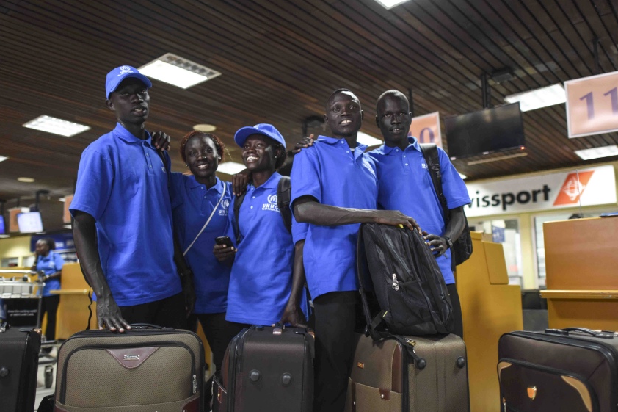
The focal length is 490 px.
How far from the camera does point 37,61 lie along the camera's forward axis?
5.46 metres

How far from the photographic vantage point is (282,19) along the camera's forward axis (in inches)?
190

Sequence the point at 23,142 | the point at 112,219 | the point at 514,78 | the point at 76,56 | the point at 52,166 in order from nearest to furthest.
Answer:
the point at 112,219, the point at 76,56, the point at 514,78, the point at 23,142, the point at 52,166

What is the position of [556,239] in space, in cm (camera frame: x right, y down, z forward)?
(147, 20, 296)

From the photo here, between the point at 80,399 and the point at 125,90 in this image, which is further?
the point at 125,90

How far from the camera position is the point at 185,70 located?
584 cm

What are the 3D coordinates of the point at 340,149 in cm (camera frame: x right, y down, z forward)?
(12, -22, 192)

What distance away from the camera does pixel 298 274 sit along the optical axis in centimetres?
190

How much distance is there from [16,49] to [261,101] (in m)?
3.04

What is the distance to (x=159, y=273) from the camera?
1.82 metres

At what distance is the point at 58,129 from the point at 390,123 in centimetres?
708

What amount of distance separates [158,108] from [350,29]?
10.7 feet

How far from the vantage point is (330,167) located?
189 cm

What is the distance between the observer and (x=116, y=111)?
199 centimetres

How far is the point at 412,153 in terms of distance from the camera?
7.01 ft

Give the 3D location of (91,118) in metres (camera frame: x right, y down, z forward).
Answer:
(-3.27, -1.31, 7.32)

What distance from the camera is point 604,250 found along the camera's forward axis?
108 inches

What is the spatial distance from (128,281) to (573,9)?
4990mm

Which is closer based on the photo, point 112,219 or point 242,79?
point 112,219

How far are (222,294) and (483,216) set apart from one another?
10901mm

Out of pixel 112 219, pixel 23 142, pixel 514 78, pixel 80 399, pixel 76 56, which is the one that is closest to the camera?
pixel 80 399

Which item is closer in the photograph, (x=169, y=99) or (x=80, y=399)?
(x=80, y=399)

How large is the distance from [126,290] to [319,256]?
0.70m
